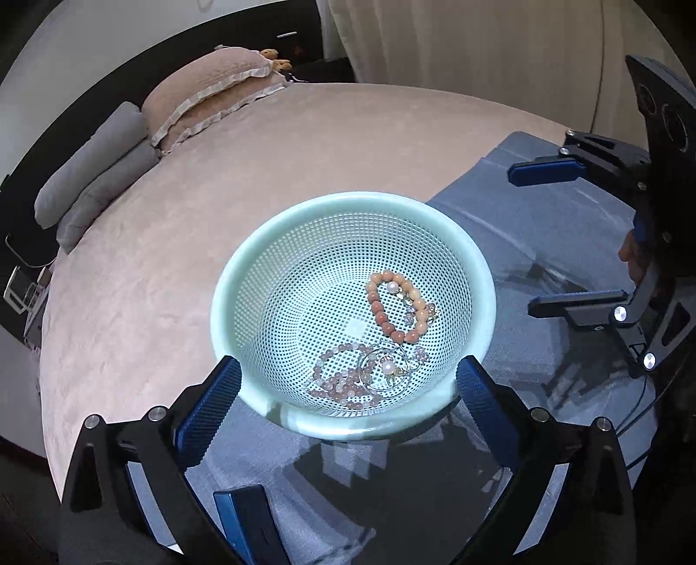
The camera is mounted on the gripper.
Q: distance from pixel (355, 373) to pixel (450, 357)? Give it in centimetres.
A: Looks like 8.2cm.
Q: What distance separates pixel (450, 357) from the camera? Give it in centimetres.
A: 17.4cm from the camera.
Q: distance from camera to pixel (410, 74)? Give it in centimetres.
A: It's about 105.7cm away.
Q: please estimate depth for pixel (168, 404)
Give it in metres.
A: 0.227m from the camera.
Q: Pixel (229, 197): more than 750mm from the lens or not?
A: No
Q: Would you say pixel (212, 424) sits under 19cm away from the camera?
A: Yes
